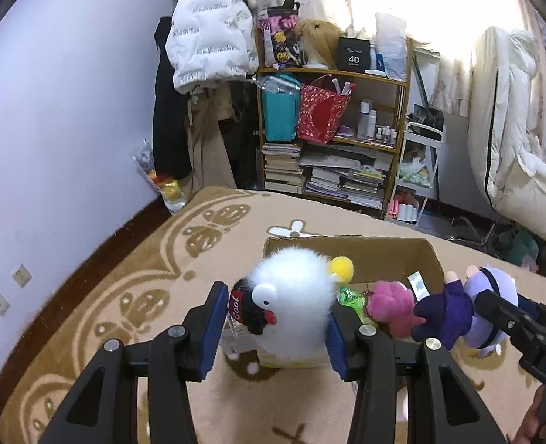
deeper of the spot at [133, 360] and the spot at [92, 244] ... The spot at [92, 244].
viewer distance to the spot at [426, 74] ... 0.801m.
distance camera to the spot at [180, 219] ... 0.544m.
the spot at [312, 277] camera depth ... 0.096m.
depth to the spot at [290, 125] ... 0.976m.
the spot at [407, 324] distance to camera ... 0.227m.
